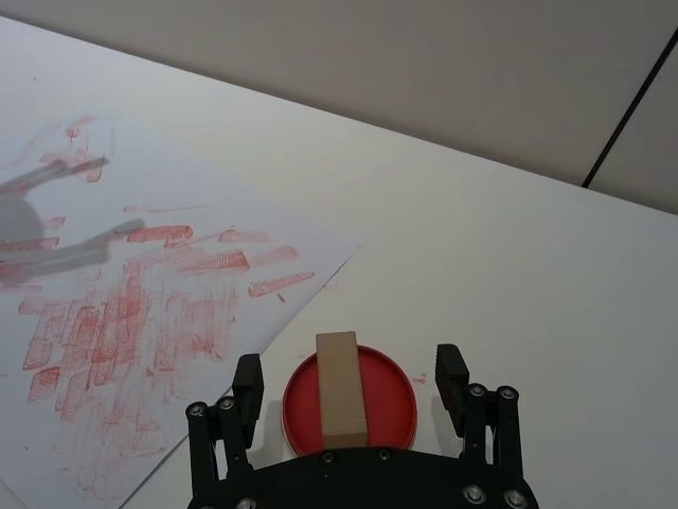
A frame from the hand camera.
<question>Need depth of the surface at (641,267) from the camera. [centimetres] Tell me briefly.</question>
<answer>Somewhere near 28.3 centimetres.</answer>
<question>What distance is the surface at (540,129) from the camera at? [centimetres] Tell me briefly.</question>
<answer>I'd estimate 34.4 centimetres.</answer>
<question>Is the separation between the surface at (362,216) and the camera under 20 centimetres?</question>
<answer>No</answer>
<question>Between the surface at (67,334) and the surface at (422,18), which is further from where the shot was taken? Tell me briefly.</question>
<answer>The surface at (422,18) is deeper.</answer>
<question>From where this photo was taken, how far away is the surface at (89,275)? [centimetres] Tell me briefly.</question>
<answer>Somewhere near 25.4 centimetres.</answer>
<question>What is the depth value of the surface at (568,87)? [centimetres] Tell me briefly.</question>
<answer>Its depth is about 31.7 centimetres.</answer>
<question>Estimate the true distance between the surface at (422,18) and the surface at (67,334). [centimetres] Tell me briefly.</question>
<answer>Best guess: 33.4 centimetres.</answer>
